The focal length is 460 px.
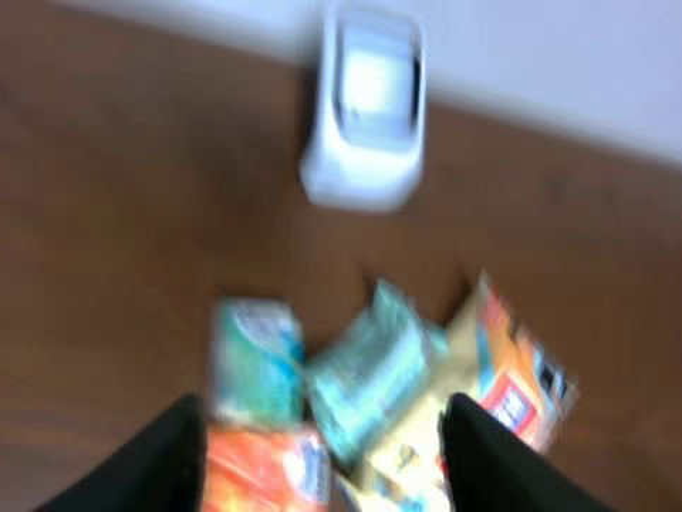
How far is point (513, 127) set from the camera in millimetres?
536

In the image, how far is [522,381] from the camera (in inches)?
13.71

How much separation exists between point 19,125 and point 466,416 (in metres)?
0.364

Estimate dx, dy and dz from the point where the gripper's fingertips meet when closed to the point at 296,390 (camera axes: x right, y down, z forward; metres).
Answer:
(-0.025, 0.055, 0.210)

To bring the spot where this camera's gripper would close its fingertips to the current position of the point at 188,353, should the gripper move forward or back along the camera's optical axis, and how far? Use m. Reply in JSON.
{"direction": "forward", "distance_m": 0.218}

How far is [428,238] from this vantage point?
1.418 ft

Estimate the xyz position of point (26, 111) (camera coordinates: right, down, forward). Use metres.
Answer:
(-0.228, -0.104, 0.321)

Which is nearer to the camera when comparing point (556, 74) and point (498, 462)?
point (498, 462)

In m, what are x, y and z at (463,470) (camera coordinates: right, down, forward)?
(0.019, 0.034, 0.074)

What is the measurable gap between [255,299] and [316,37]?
9.68 inches

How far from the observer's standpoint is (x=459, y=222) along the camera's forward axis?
1.490 feet

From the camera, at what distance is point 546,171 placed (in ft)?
1.752

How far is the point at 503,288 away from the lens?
0.449 m

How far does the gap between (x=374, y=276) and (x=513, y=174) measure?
0.734 ft

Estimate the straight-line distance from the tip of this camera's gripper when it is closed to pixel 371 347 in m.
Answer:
0.247

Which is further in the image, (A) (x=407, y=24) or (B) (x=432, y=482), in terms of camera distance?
(A) (x=407, y=24)

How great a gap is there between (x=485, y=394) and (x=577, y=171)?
0.349 m

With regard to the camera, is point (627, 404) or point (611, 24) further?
point (627, 404)

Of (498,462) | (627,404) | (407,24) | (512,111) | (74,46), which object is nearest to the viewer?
(498,462)

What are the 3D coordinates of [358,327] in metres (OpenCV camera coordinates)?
(0.014, 0.057, 0.366)

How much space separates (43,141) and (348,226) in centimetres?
24.1

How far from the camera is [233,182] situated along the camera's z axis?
1.212 ft

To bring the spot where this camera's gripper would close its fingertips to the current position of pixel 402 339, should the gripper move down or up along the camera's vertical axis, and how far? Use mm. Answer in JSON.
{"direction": "down", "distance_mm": 25}

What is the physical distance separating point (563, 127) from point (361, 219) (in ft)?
0.999

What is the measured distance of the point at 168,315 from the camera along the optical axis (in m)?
0.316

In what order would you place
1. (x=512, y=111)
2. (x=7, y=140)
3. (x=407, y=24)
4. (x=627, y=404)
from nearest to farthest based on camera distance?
(x=7, y=140) < (x=407, y=24) < (x=627, y=404) < (x=512, y=111)

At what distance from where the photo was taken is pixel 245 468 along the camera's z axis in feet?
0.909
